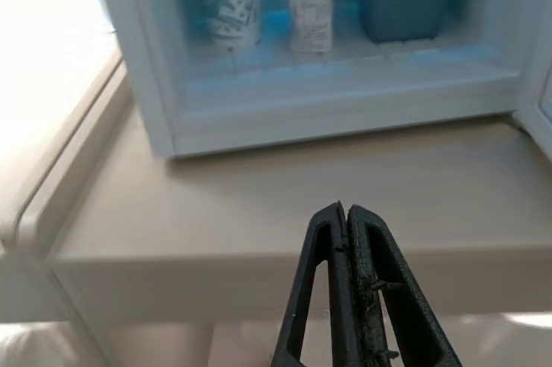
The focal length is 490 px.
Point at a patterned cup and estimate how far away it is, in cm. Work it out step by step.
Pixel: (229, 10)
Opposite edges: (207, 13), (258, 13)
Size in pixels = 258 - 207 = 51 px
Real size: about 5.1 cm
Distance = focal length * real size / size in pixels = 490 * 5.1 / 51 = 49.0 cm
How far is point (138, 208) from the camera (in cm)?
42.2
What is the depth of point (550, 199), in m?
0.41
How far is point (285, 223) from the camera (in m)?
0.40
